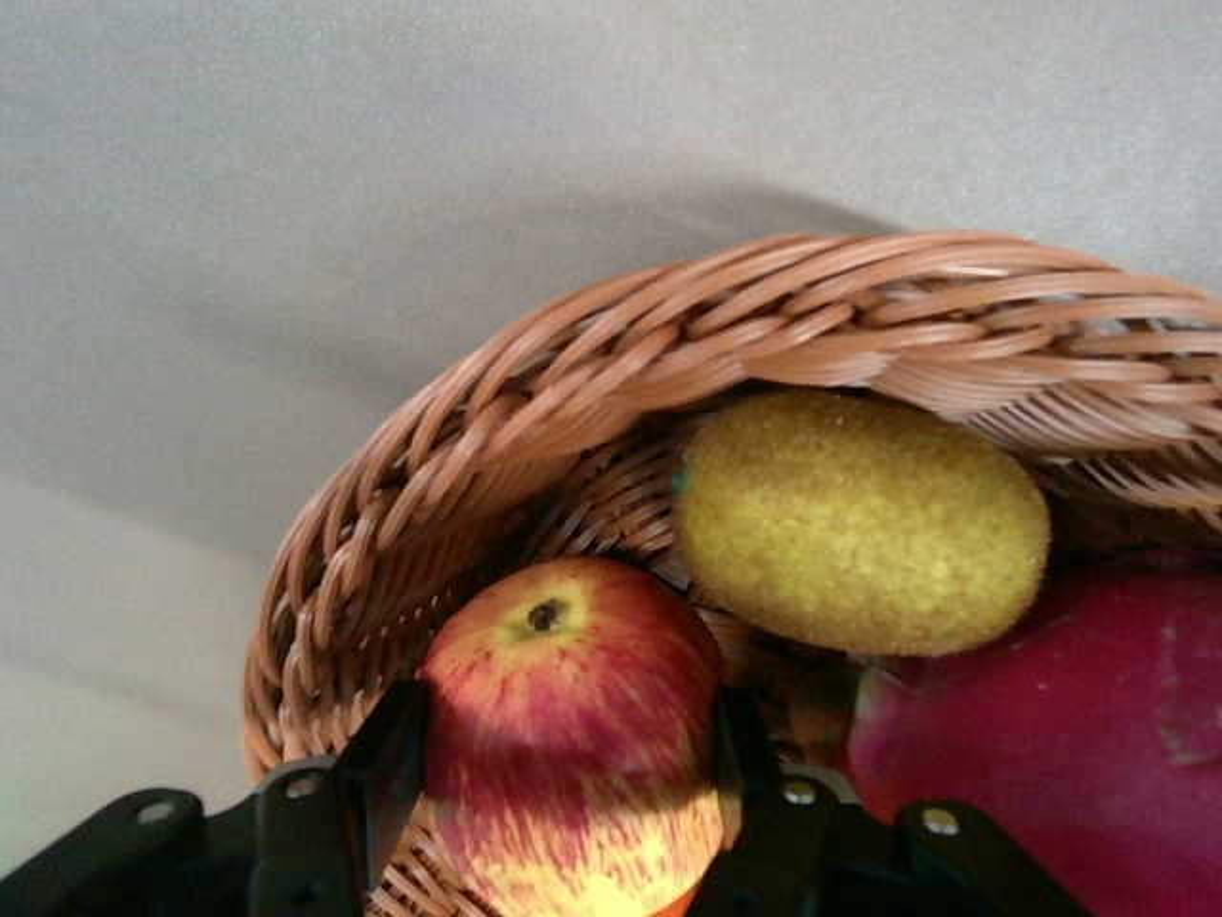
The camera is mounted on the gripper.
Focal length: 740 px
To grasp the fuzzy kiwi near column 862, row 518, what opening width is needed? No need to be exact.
Approx. 43 millimetres

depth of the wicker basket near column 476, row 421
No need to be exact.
Approx. 119 millimetres

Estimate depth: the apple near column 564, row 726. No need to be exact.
Approx. 135 millimetres

